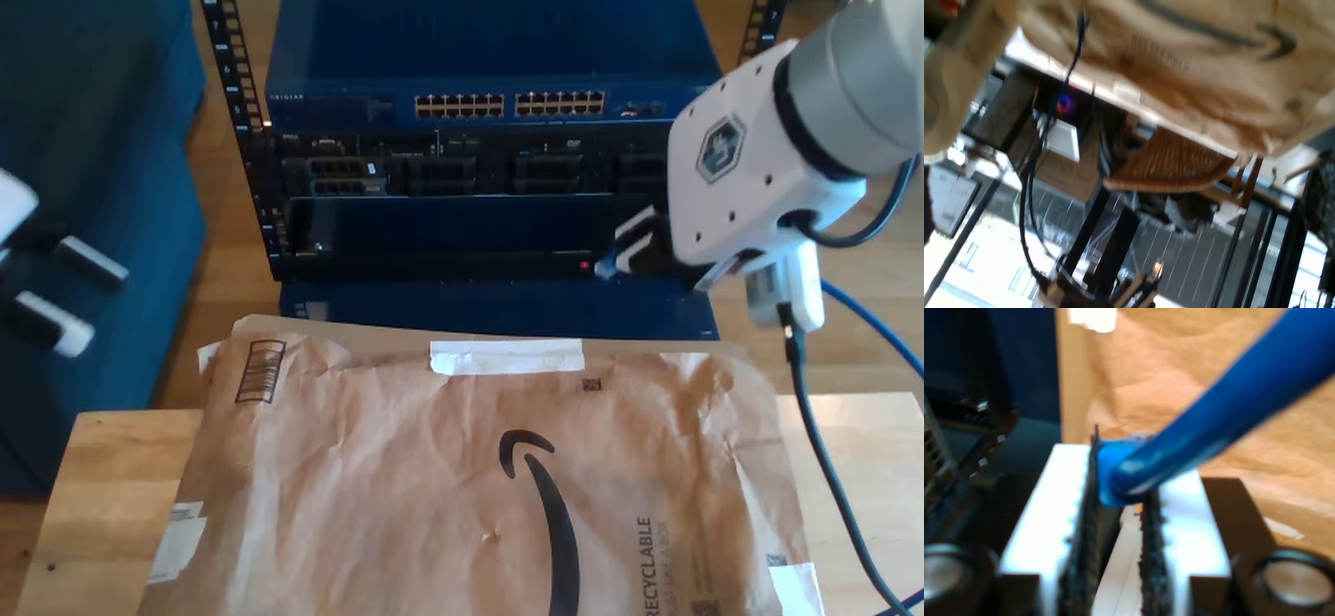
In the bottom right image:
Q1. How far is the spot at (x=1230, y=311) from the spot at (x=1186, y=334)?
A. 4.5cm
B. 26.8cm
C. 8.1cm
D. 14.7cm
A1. A

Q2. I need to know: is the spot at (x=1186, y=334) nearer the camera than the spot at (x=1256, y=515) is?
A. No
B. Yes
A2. A

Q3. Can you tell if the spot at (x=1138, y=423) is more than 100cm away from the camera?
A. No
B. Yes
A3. A

